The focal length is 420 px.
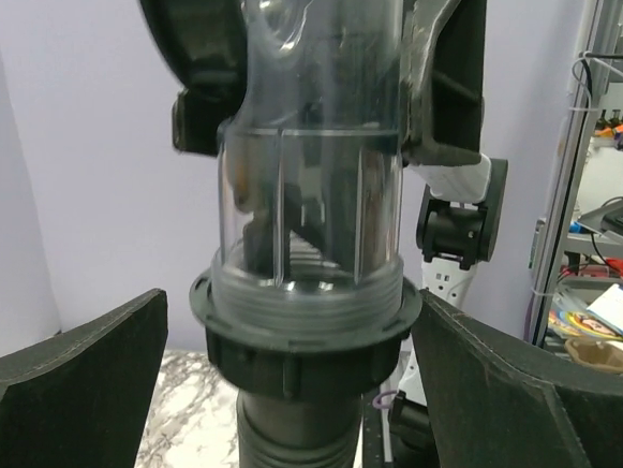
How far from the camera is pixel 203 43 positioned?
0.329 feet

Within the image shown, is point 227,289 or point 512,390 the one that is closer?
point 512,390

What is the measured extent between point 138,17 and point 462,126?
2.484 feet

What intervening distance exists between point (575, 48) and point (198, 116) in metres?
0.775

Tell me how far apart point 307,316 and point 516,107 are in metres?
0.755

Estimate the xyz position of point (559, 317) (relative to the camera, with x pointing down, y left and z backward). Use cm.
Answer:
(21.1, -62.8, -105.7)

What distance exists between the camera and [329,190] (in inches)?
3.82

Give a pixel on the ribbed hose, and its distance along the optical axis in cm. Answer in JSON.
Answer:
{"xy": [293, 457], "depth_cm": 11.6}

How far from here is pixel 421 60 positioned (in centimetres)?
10.4

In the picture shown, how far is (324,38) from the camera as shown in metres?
0.092

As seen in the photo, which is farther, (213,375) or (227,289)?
(213,375)

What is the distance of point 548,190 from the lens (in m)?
0.762

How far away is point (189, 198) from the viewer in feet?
2.751

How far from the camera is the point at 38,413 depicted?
7.6 centimetres

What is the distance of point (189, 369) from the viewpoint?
0.844m

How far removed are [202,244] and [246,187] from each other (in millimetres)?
797

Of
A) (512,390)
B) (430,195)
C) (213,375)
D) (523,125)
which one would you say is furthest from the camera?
(213,375)

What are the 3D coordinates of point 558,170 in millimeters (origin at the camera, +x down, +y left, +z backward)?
(-111, -429, -733)
